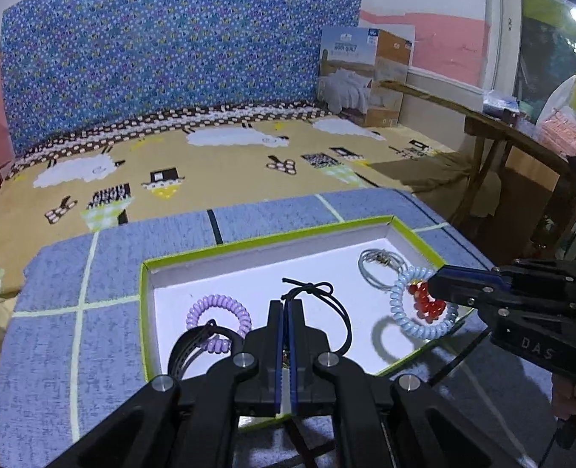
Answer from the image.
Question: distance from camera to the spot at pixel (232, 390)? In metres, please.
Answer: Estimated at 0.064 m.

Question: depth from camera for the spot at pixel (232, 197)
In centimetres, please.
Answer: It's roughly 50.0 cm from the lens.

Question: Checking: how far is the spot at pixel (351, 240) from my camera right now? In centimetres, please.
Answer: 29.0 cm or so.

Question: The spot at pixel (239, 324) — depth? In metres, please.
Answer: Roughly 0.197 m from the viewpoint.

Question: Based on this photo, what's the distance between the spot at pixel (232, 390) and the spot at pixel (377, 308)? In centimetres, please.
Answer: ~18.8 cm

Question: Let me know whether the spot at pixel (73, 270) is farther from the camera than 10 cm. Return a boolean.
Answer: True

